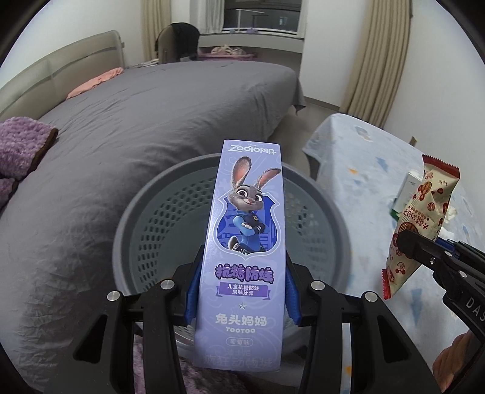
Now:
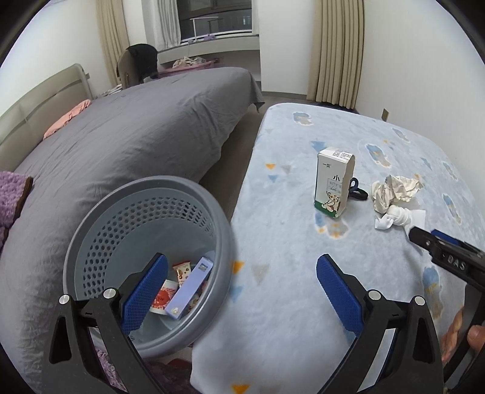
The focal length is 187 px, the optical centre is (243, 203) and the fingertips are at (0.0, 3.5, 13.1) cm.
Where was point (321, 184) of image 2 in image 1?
[402, 197]
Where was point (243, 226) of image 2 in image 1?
[347, 220]
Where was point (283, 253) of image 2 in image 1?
[375, 248]
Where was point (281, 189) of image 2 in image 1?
[366, 194]
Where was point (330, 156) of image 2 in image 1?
[416, 177]
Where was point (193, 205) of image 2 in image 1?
[291, 192]
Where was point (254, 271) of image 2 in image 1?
[361, 262]
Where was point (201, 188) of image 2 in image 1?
[307, 177]
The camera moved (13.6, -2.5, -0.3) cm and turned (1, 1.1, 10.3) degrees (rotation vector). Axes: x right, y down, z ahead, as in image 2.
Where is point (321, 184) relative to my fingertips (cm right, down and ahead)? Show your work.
Match in image 1: (402, 197)
Lens distortion: too large to triangulate
Estimated depth ≈ 21.3 cm
Right of the camera ≈ 9.6 cm
Down from the camera ≈ -2.3 cm
From the fingertips = (right, down, depth) - fingertips = (9.6, -2.3, 21.3) - (0.0, 3.5, 13.1) = (9.6, -5.8, 8.2) cm
Is that point where the fingertips would close? no
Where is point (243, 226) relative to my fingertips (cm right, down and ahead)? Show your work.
Match in image 1: (347, 220)
Lens distortion: too large to triangulate
Estimated depth ≈ 22.7 cm
Right of the camera = (x - centre x) × depth / focal length = (243 - 243) × 22.7 / 187 = 0.0 cm
Down from the camera = (y - centre y) × depth / focal length = (226 - 203) × 22.7 / 187 = 2.8 cm
From the fingertips = (right, down, depth) - fingertips = (0.0, 2.8, 22.7) - (0.0, 3.5, 13.1) = (0.0, -0.7, 9.6) cm
Is that point where the fingertips would close? no
